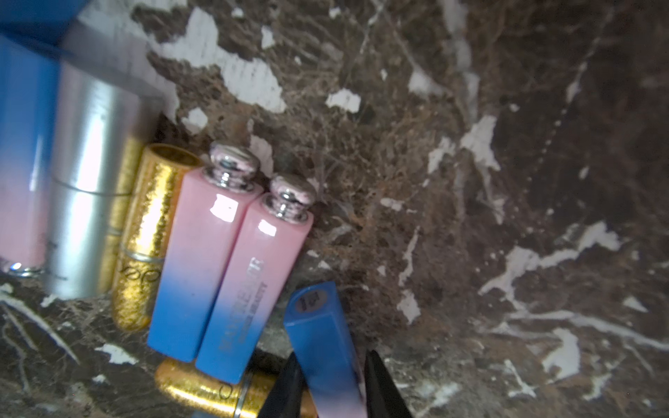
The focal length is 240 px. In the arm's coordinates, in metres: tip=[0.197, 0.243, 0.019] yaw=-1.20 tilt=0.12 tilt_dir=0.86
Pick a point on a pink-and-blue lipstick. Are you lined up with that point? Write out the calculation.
Pink-and-blue lipstick: at (322, 336)
Spot straight below the gripper: (333, 343)
Error right in the picture ≈ -0.003 m
Error up in the picture ≈ 0.013 m
Picture right, in the arm's axes = (cos(yaw), sin(yaw)) = (cos(-1.20), sin(-1.20)) = (0.362, -0.932)
Picture up, in the arm's axes = (-sin(yaw), cos(yaw)) = (0.932, 0.362)
Move = error right · picture right + error up · picture up = -0.003 · (0.362, -0.932) + 0.013 · (0.932, 0.362) = (0.011, 0.008) m
New position = tip + move = (0.197, 0.243) + (0.011, 0.008) = (0.208, 0.251) m
Length of the move = √(0.011² + 0.008²) = 0.014 m
Lined up (within 0.02 m)? 0.014 < 0.02, so yes
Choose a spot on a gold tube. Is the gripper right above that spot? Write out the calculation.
Gold tube: at (202, 390)
Spot straight below the gripper: (333, 343)
Error right in the picture ≈ -0.056 m
Error up in the picture ≈ -0.023 m
Picture right, in the arm's axes = (cos(yaw), sin(yaw)) = (cos(-1.20), sin(-1.20)) = (0.362, -0.932)
Picture up, in the arm's axes = (-sin(yaw), cos(yaw)) = (0.932, 0.362)
Move = error right · picture right + error up · picture up = -0.056 · (0.362, -0.932) + (-0.023) · (0.932, 0.362) = (-0.042, 0.044) m
New position = tip + move = (0.197, 0.243) + (-0.042, 0.044) = (0.155, 0.287) m
Length of the move = √((-0.042)² + 0.044²) = 0.061 m
Lined up (within 0.02 m)? 0.061 ≥ 0.02, so no
